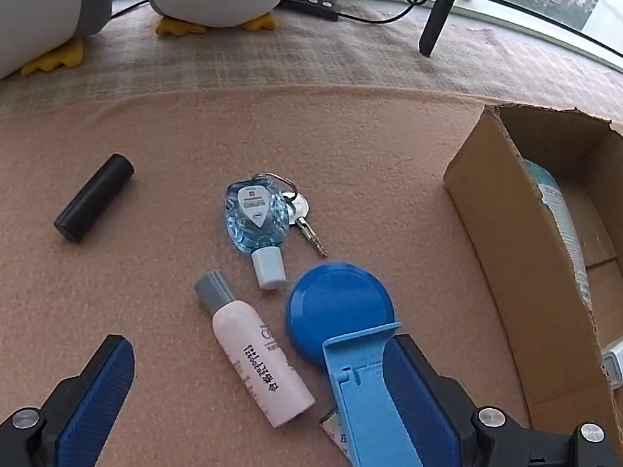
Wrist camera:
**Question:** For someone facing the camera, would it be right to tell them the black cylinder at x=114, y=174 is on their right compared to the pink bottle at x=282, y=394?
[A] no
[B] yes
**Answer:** [B]

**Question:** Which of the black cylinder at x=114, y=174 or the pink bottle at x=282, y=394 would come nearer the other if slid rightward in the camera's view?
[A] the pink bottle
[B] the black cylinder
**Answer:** [B]

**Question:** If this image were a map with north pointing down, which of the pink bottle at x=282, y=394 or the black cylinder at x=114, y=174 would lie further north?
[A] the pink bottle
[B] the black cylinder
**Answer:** [A]

